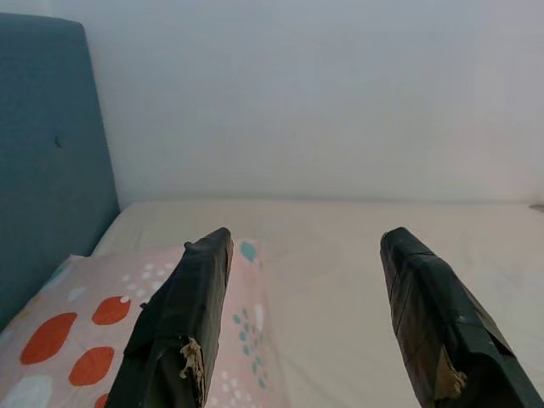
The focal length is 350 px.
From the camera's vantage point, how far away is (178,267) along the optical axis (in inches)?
3.18

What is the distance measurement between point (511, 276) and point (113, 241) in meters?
0.88

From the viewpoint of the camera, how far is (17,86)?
49.8 centimetres

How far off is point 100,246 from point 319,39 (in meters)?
0.69

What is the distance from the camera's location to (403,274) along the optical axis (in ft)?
0.27

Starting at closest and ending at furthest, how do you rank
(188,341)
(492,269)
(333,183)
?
(188,341) < (492,269) < (333,183)

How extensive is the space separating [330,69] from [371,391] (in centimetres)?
68.6

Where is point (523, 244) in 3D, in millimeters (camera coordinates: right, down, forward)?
(618, 110, 837)

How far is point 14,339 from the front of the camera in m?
0.39

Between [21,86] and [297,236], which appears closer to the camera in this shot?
[21,86]

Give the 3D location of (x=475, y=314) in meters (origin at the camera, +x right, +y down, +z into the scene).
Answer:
(0.039, 0.022, 0.065)

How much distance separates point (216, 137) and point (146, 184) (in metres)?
0.23

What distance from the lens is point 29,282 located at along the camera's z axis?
1.694 feet

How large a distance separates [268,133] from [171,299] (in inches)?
32.94

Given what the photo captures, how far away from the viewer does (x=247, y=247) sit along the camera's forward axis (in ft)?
1.98

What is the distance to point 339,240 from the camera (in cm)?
80.8

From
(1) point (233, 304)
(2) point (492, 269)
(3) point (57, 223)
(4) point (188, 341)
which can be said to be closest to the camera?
(4) point (188, 341)

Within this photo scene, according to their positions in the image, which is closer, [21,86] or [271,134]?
[21,86]

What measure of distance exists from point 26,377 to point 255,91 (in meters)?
0.70

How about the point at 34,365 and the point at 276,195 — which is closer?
the point at 34,365

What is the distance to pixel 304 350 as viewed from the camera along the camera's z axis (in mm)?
546

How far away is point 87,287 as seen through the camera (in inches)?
17.76

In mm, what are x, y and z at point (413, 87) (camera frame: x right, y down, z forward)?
(355, -284, 860)
